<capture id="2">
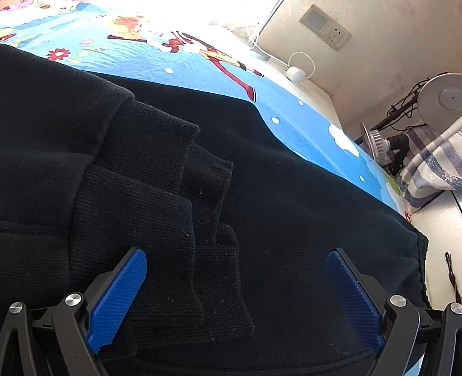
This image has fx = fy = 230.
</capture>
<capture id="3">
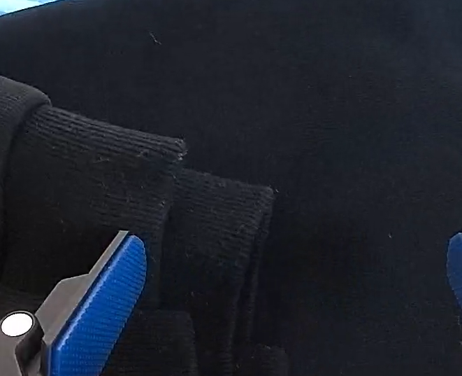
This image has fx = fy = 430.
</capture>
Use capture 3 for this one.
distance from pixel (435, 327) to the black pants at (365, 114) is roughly 3.1 inches
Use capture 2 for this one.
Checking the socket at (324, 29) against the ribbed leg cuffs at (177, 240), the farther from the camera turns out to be the socket.
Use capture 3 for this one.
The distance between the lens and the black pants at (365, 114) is 5.8 inches.
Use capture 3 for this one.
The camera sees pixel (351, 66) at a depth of 5.9 inches.
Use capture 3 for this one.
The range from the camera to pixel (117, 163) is 4.8 inches.
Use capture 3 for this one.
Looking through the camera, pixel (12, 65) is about 6.7 inches away.
